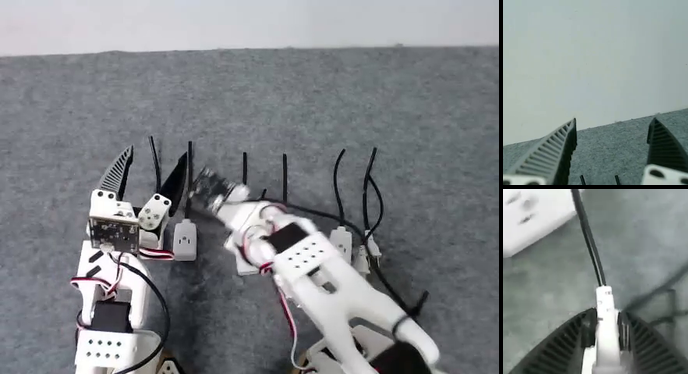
The white socket at [523, 209] and the spot at [642, 341]: which is further from the camera?
Answer:
the white socket at [523, 209]
Between the spot at [648, 299] and the white socket at [523, 209], how far is it?
Answer:
95mm
What's the z-distance of the white plug at [605, 304] from the camera?
Answer:
128mm
From where this photo was taken, how far away is the spot at [557, 249]?
Answer:
166mm
what is distance of the spot at [531, 239] to the camera
Answer:
147mm
In three-dimensional space, how far apart are the white plug at [605, 304] and the spot at [639, 358]?
Answer:
37mm
Is the spot at [639, 358] farther from the camera than the spot at [506, 265], or is it the other way around?
Answer:
the spot at [506, 265]
